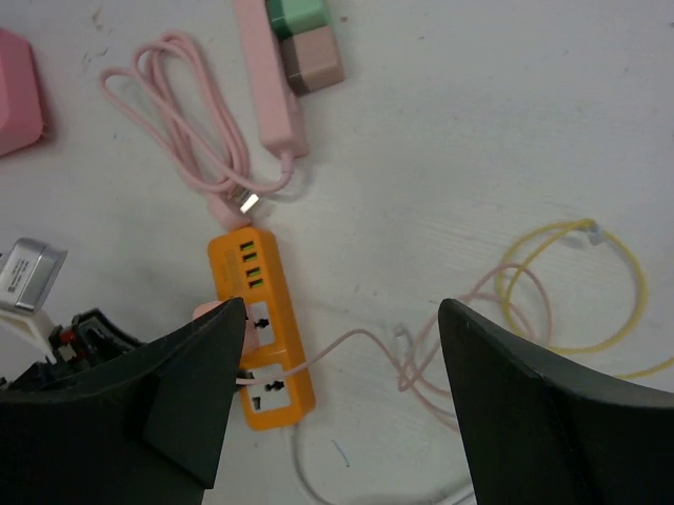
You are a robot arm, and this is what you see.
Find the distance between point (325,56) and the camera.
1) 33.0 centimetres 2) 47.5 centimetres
1) 33.0 centimetres
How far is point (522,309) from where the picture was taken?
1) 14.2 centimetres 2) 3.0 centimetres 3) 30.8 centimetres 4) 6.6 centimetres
3) 30.8 centimetres
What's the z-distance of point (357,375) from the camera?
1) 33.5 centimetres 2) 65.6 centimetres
1) 33.5 centimetres
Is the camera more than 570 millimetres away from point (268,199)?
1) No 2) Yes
1) No
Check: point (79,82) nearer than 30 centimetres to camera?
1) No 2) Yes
1) No
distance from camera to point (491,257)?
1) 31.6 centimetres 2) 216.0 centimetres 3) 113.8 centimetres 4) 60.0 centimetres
1) 31.6 centimetres
